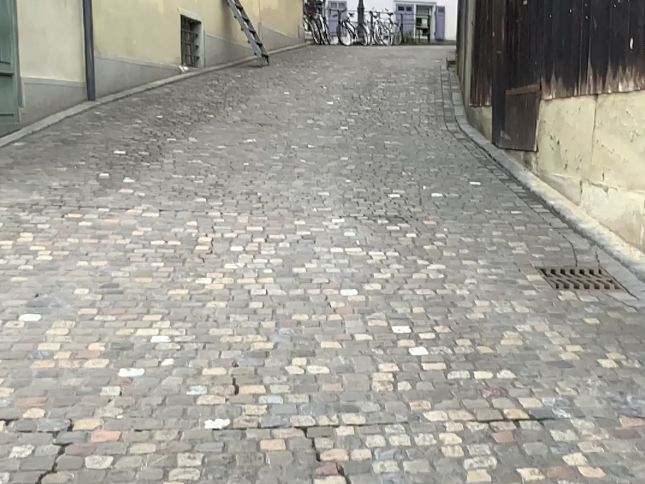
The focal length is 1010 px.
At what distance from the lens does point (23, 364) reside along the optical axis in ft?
13.4

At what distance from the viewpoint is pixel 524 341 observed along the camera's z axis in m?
4.45

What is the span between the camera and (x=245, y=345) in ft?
14.3

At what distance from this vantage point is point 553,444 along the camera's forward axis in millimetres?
3359

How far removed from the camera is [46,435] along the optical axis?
3.39 meters

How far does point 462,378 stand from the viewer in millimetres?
3990

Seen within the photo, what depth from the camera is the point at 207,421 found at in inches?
140

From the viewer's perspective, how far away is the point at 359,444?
3368mm

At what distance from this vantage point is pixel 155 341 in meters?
4.40
